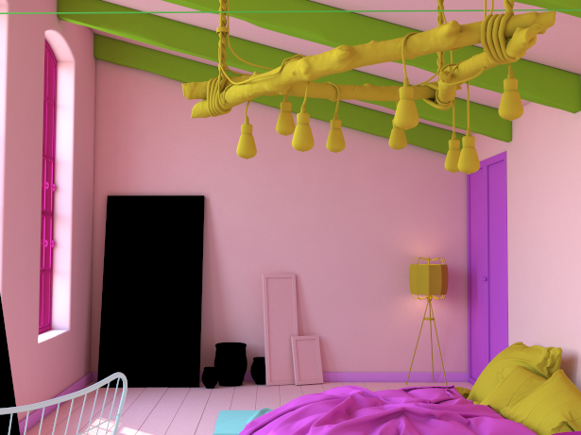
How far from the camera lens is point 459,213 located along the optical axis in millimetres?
10094

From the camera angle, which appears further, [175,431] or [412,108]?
[175,431]

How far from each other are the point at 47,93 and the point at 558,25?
533 cm

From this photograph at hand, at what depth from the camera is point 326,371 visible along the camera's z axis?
9981 mm

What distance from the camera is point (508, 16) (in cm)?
328

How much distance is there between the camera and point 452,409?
610 centimetres

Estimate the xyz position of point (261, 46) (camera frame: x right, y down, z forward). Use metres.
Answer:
(-0.29, -1.69, 8.22)

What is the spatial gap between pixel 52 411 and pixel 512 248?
4.73 meters

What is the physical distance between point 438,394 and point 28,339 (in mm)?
3552

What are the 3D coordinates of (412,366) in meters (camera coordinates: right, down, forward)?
(1.45, 1.78, 10.01)

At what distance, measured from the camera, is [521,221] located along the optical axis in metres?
7.94

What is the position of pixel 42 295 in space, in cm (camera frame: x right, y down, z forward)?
(-254, 80, 857)

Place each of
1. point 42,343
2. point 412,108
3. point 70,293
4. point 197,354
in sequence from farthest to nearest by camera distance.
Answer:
point 197,354
point 70,293
point 42,343
point 412,108

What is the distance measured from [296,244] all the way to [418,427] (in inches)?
179

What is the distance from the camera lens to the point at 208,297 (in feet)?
32.7

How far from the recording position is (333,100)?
14.6 ft

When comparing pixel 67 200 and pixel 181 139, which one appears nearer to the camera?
pixel 67 200

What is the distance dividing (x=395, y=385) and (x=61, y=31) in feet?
17.6

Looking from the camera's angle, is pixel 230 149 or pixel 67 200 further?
pixel 230 149

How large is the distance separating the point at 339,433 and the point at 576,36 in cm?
309

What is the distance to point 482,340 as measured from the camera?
9457mm

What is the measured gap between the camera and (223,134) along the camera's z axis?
10.1 metres

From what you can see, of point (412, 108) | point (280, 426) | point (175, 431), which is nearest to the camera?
point (412, 108)
